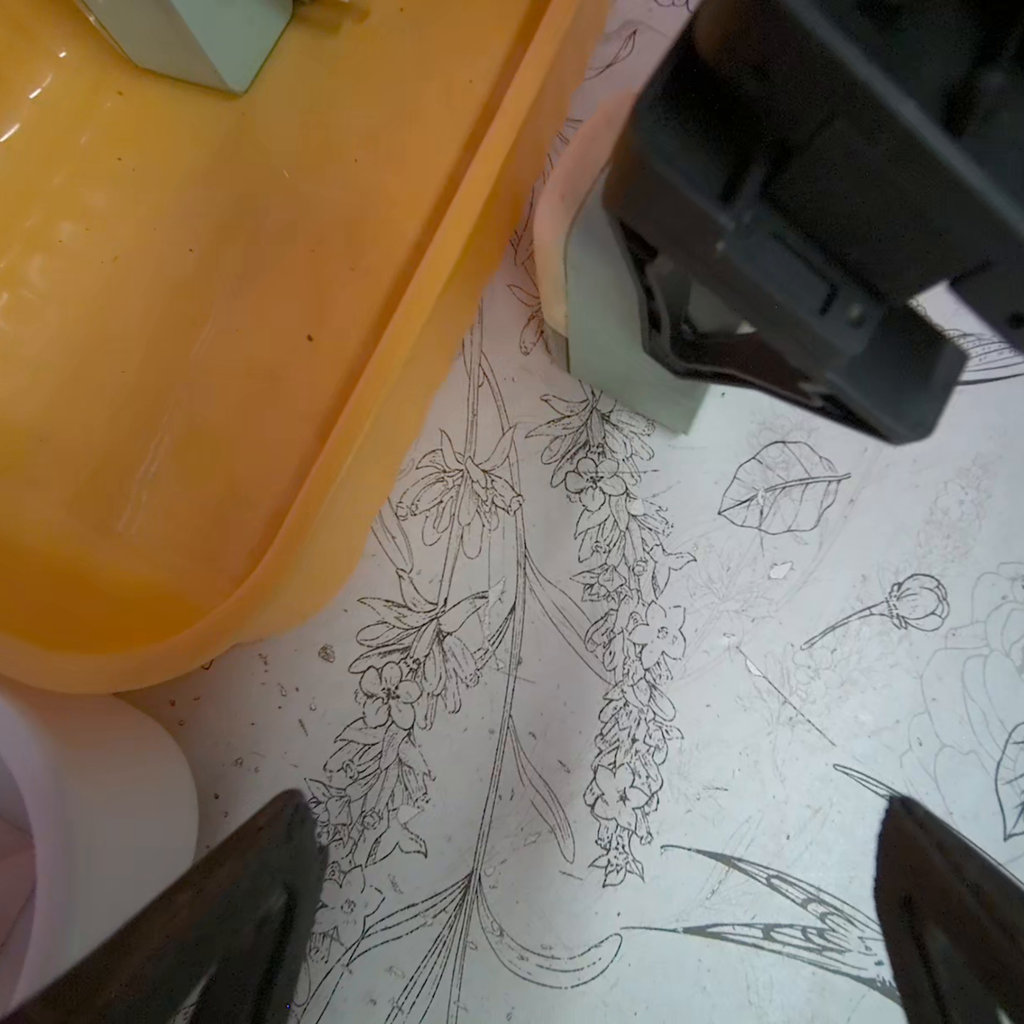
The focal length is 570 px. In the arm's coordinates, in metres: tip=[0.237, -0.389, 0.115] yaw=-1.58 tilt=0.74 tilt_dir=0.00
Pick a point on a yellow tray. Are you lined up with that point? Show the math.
Yellow tray: pixel (144, 286)
Spot straight below the gripper: (602, 749)
Offset right in the picture ≈ -0.177 m
Offset up in the picture ≈ 0.159 m
Picture right, in the arm's axes = (cos(yaw), sin(yaw)) = (cos(-1.58), sin(-1.58)) = (-0.009, -1.000)
Picture up, in the arm's axes = (-sin(yaw), cos(yaw)) = (1.000, -0.009)
Move = offset right × picture right + offset up × picture up = -0.177 × (-0.009, -1.000) + 0.159 × (1.000, -0.009) = (0.161, 0.176) m
Goal = tip + move = (0.237, -0.389) + (0.161, 0.176) = (0.398, -0.213) m
Length of the move = √(0.161² + 0.176²) = 0.239 m
Lined up (within 0.02 m)? 0.239 ≥ 0.02, so no
